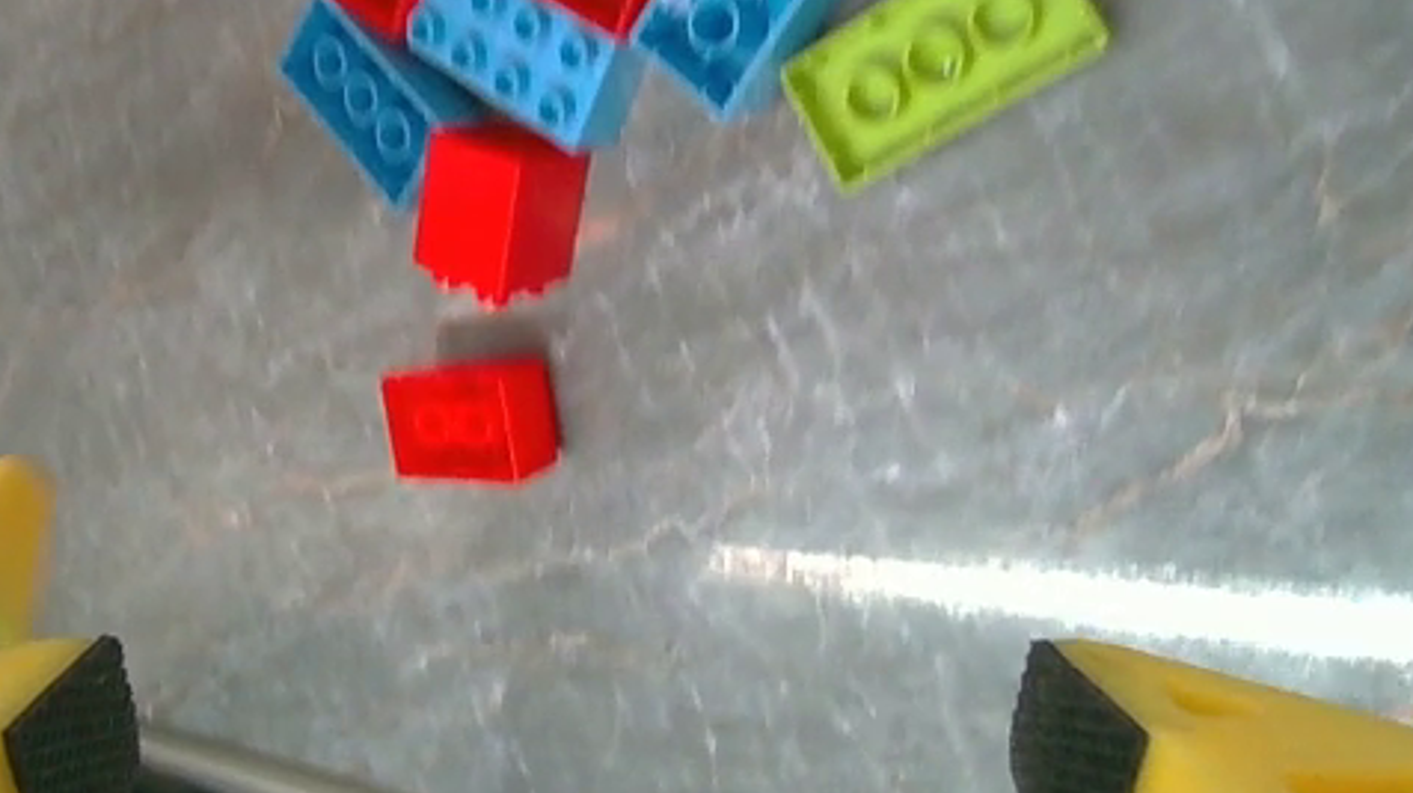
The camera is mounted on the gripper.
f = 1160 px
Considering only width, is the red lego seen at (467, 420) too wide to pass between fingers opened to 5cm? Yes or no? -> no
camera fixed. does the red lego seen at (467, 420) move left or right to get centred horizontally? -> right
